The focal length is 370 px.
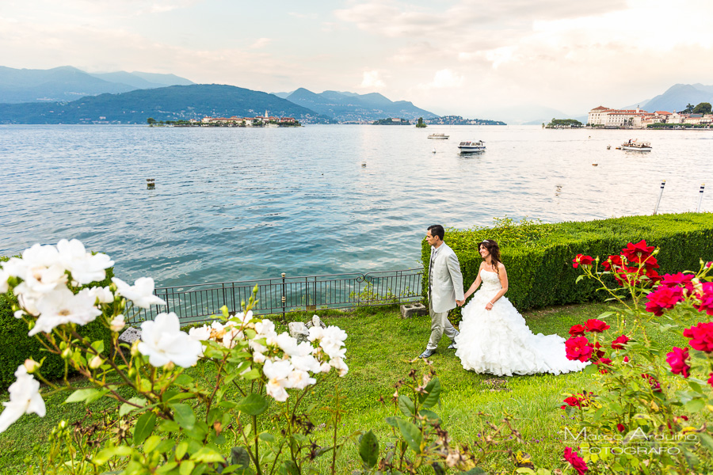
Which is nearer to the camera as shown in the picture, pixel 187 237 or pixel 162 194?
pixel 187 237

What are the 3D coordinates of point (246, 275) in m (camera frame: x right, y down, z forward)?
(-5.34, 1.87, 17.86)

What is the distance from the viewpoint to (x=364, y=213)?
2955 cm

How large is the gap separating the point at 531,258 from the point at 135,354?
986cm

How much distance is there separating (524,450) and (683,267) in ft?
36.7

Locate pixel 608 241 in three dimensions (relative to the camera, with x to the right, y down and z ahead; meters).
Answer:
(7.06, 0.10, 10.30)

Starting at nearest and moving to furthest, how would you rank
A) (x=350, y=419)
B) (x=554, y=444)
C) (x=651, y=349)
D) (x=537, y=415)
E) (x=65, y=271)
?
(x=65, y=271) < (x=651, y=349) < (x=554, y=444) < (x=537, y=415) < (x=350, y=419)

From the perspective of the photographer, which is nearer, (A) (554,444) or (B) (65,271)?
(B) (65,271)

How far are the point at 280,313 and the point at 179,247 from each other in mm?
12548

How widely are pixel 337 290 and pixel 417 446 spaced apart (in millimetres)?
14386

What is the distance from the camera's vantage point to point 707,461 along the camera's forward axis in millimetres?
3078

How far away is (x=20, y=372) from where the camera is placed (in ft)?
4.50

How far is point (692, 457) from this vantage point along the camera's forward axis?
7.02 feet

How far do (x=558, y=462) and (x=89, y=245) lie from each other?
25.0 metres

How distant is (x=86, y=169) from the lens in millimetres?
51562

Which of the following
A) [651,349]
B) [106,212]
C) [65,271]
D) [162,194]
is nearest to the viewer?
[65,271]

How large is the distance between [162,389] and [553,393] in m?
6.18

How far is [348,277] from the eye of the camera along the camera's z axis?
1702cm

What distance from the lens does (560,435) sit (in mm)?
4164

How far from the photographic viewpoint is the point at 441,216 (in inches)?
1159

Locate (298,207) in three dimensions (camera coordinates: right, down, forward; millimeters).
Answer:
(-5012, -2625, 31578)

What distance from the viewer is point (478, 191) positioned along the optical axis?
4041 cm

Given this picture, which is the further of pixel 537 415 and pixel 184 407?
pixel 537 415
